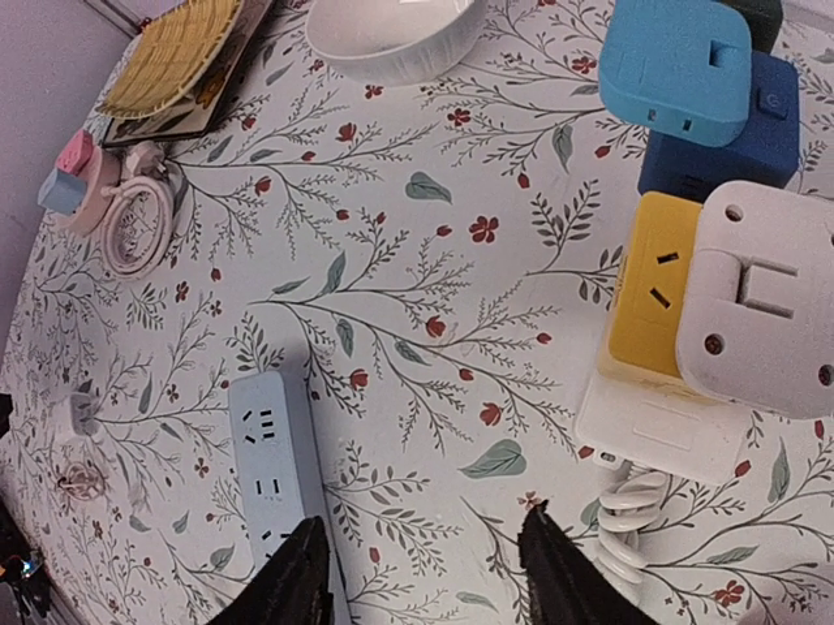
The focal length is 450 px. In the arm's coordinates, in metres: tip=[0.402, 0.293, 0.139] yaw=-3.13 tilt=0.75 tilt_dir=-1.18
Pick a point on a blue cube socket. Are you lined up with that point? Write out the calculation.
Blue cube socket: at (679, 65)
Going straight down, the gripper lands at: (508, 471)
Error right in the image ≈ 0.088 m
Error up in the image ≈ 0.137 m
Image right, in the arm's axes = (cos(yaw), sin(yaw)) = (cos(-3.13), sin(-3.13)) = (-1.000, -0.012)
Image up, in the arm's axes = (-sin(yaw), cos(yaw)) = (0.012, -1.000)
Move = error right * image right + error up * image up = 0.088 * (-1.000, -0.012) + 0.137 * (0.012, -1.000) = (-0.086, -0.138) m
New position = tip + move = (0.402, 0.293) + (-0.086, -0.138) = (0.316, 0.155) m
Distance to move = sqrt((-0.086)^2 + (-0.138)^2) = 0.163 m
Lined up (within 0.02 m)? 0.163 >= 0.02, so no
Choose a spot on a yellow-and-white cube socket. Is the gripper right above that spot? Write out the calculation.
Yellow-and-white cube socket: at (658, 287)
Going straight down, the gripper lands at: (508, 471)
Error right in the image ≈ 0.065 m
Error up in the image ≈ 0.064 m
Image right, in the arm's axes = (cos(yaw), sin(yaw)) = (cos(-3.13), sin(-3.13)) = (-1.000, -0.012)
Image up, in the arm's axes = (-sin(yaw), cos(yaw)) = (0.012, -1.000)
Move = error right * image right + error up * image up = 0.065 * (-1.000, -0.012) + 0.064 * (0.012, -1.000) = (-0.064, -0.065) m
New position = tip + move = (0.402, 0.293) + (-0.064, -0.065) = (0.338, 0.228) m
Distance to move = sqrt((-0.064)^2 + (-0.065)^2) = 0.091 m
Lined up (within 0.02 m)? 0.091 >= 0.02, so no
